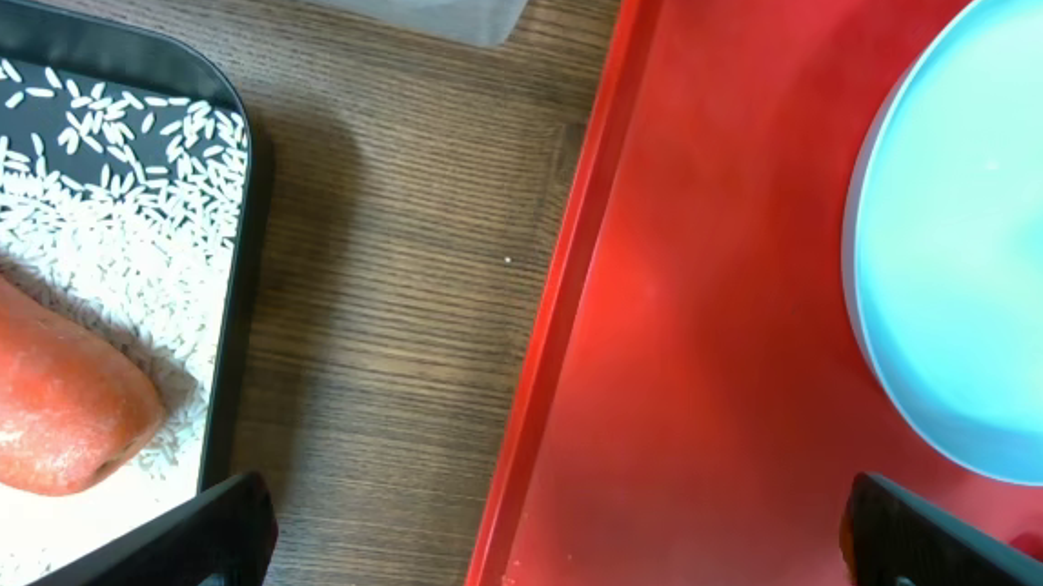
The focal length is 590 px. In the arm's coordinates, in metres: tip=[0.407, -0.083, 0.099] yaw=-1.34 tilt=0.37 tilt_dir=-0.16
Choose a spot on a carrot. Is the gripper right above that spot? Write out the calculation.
Carrot: at (71, 404)
Going straight down, the gripper lands at: (513, 357)
Gap right in the image ≈ -0.114 m
Gap up in the image ≈ -0.001 m
Image right, in the arm's axes = (cos(yaw), sin(yaw)) = (cos(-1.34), sin(-1.34)) = (0.229, -0.973)
Image up, in the arm's axes = (-sin(yaw), cos(yaw)) = (0.973, 0.229)
Move = gap right × image right + gap up × image up = -0.114 × (0.229, -0.973) + (-0.001) × (0.973, 0.229) = (-0.027, 0.111) m
New position = tip + move = (0.407, -0.083) + (-0.027, 0.111) = (0.380, 0.028) m
Distance to move = √((-0.027)² + 0.111²) = 0.114 m
Lined up (within 0.02 m)? 0.114 ≥ 0.02, so no
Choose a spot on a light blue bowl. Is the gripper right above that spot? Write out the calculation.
Light blue bowl: at (996, 210)
Going straight down, the gripper lands at: (513, 357)
Gap right in the image ≈ 0.176 m
Gap up in the image ≈ 0.052 m
Image right, in the arm's axes = (cos(yaw), sin(yaw)) = (cos(-1.34), sin(-1.34)) = (0.229, -0.973)
Image up, in the arm's axes = (-sin(yaw), cos(yaw)) = (0.973, 0.229)
Move = gap right × image right + gap up × image up = 0.176 × (0.229, -0.973) + 0.052 × (0.973, 0.229) = (0.091, -0.159) m
New position = tip + move = (0.407, -0.083) + (0.091, -0.159) = (0.498, -0.242) m
Distance to move = √(0.091² + (-0.159)²) = 0.183 m
Lined up (within 0.02 m)? 0.183 ≥ 0.02, so no
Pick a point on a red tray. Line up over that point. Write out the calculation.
Red tray: at (701, 417)
Going straight down, the gripper lands at: (513, 357)
Gap right in the image ≈ 0.068 m
Gap up in the image ≈ -0.023 m
Image right, in the arm's axes = (cos(yaw), sin(yaw)) = (cos(-1.34), sin(-1.34)) = (0.229, -0.973)
Image up, in the arm's axes = (-sin(yaw), cos(yaw)) = (0.973, 0.229)
Move = gap right × image right + gap up × image up = 0.068 × (0.229, -0.973) + (-0.023) × (0.973, 0.229) = (-0.007, -0.071) m
New position = tip + move = (0.407, -0.083) + (-0.007, -0.071) = (0.400, -0.154) m
Distance to move = √((-0.007)² + (-0.071)²) = 0.071 m
Lined up before the move (within 0.02 m)? 0.071 ≥ 0.02, so no
